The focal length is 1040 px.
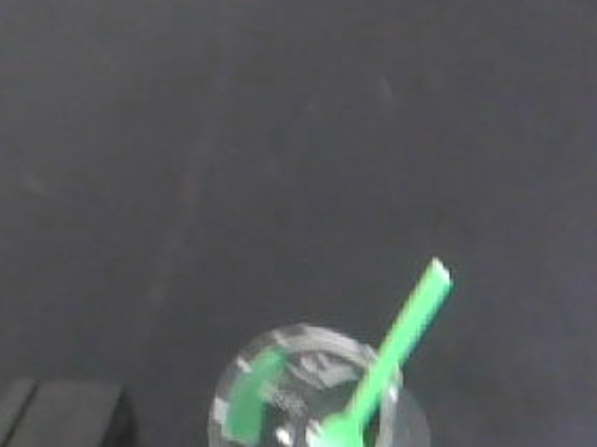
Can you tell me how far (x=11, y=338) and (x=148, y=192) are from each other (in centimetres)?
6.8

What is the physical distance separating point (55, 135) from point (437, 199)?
0.485ft

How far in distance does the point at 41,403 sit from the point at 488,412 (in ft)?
0.721

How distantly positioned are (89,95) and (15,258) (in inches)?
2.56

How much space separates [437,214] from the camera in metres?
0.334

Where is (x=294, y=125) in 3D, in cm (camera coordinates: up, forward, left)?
(3.4, 36.0, 0.1)

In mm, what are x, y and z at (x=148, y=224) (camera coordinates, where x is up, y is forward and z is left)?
(0, 367, 52)

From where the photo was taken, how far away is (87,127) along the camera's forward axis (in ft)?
1.274

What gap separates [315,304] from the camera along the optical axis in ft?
1.110

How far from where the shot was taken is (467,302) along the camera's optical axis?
0.321 metres

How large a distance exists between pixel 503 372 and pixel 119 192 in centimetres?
15.1

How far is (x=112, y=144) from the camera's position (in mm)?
382

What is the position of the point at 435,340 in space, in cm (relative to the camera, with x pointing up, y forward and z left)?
(-3.6, 32.1, -4.2)

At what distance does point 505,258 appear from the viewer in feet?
1.057

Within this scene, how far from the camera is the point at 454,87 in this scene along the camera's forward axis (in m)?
0.344

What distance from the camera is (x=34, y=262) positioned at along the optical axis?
1.239 ft

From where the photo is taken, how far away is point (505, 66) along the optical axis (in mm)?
340

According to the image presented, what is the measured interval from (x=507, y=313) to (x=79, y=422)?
8.98 inches
